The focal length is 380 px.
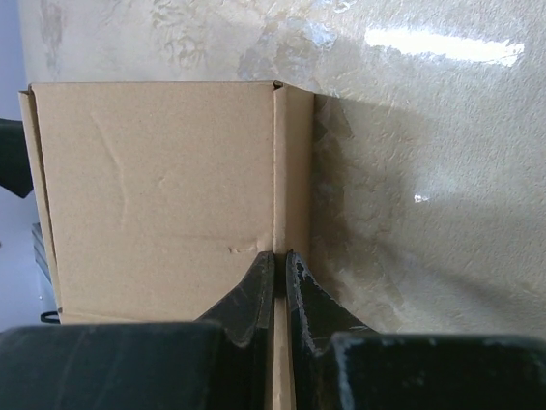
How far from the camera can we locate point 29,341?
34mm

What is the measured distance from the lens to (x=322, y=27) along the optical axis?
17.4 centimetres

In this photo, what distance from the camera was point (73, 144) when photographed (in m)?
0.152

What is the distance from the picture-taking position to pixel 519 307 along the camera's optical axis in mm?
131

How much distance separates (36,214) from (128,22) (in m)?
0.505

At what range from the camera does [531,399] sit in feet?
0.095

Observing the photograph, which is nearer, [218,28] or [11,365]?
[11,365]

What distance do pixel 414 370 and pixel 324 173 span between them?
159 mm

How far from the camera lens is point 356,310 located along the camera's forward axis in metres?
0.185

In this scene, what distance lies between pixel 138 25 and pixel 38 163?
184 mm

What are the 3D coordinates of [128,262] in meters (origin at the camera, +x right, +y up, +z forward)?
(-0.060, -0.024, 0.159)

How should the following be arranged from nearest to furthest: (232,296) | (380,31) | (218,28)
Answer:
(232,296)
(380,31)
(218,28)

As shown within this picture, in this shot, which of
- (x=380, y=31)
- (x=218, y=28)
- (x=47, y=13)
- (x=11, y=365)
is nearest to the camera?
(x=11, y=365)

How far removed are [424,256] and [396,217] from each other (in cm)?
2.0

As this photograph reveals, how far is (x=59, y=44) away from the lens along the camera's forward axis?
1.432 ft

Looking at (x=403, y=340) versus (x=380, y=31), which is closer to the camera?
(x=403, y=340)

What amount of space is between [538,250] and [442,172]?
42 millimetres

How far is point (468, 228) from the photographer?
5.51 inches

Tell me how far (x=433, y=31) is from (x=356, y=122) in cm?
4.6

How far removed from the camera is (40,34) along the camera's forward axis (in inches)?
18.96

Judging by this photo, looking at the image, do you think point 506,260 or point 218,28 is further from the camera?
point 218,28

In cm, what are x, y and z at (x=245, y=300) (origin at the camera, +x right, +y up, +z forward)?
(-0.7, -2.3, 9.3)

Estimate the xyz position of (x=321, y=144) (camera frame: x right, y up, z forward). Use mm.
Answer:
(24, 29, 185)
